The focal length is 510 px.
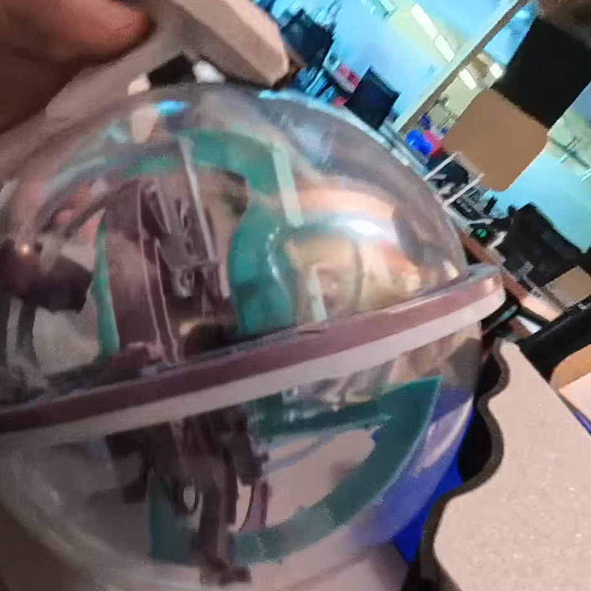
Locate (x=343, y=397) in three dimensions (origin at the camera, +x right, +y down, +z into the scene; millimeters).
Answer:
(9, 21, 104)

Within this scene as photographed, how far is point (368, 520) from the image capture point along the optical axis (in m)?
0.115

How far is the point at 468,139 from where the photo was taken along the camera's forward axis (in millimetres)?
2103

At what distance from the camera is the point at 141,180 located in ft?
0.374

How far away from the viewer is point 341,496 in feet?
0.360

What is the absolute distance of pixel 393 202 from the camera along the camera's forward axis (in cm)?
12.4

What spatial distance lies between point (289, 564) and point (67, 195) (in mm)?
99

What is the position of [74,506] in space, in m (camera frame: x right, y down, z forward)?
(-0.049, 0.046, 0.099)

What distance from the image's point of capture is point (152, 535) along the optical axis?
0.101 m

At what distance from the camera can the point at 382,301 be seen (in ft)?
0.359

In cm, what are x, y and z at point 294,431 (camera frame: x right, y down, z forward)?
(-0.1, 2.8, 10.2)

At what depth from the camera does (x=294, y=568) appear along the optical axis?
0.110 m

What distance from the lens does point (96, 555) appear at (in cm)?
10.3
